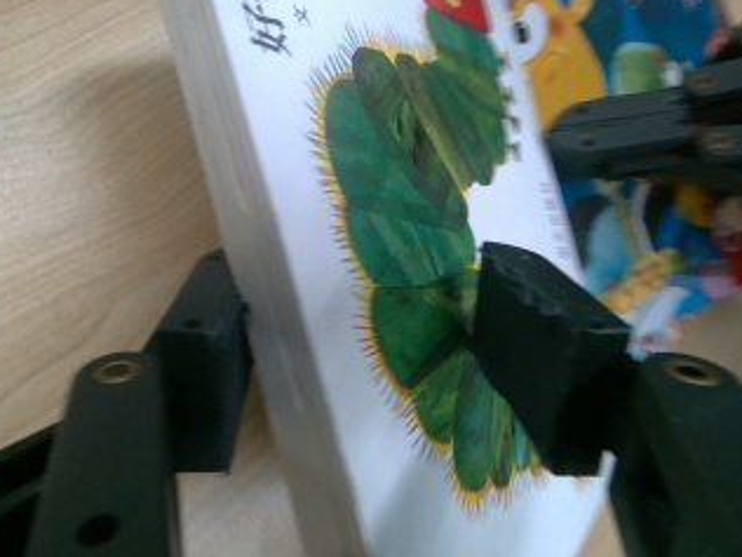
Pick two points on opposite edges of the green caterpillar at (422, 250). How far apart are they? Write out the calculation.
Real size ≈ 10.0 cm
Edge pixels: (403, 48), (441, 453)
Size in pixels = √((441 − 403)² + (453 − 48)²) = 407 px
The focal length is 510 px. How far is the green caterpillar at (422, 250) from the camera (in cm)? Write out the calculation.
Distance = focal length × real size ÷ size in pixels = 510 × 10.0 ÷ 407 = 12.5 cm
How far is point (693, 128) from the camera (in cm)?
15.5
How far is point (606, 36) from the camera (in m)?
0.207
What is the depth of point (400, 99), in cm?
12.6
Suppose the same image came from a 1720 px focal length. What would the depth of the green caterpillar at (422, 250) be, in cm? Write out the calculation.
Distance = focal length × real size ÷ size in pixels = 1720 × 10.0 ÷ 407 = 42.3 cm
